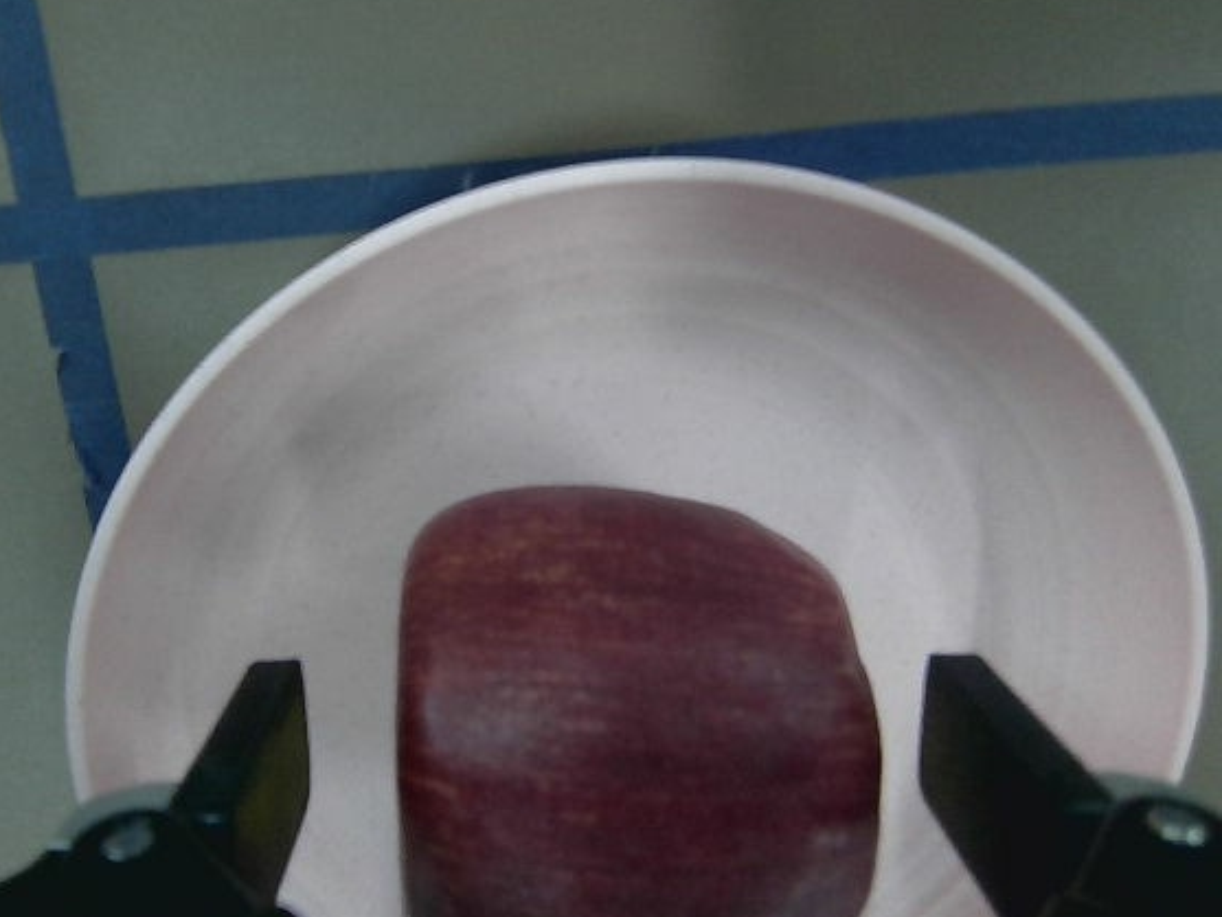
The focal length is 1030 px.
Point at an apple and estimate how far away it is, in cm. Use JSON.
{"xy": [639, 738], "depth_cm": 12.2}
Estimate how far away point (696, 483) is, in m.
0.190
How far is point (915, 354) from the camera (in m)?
0.176
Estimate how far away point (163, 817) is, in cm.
10.4
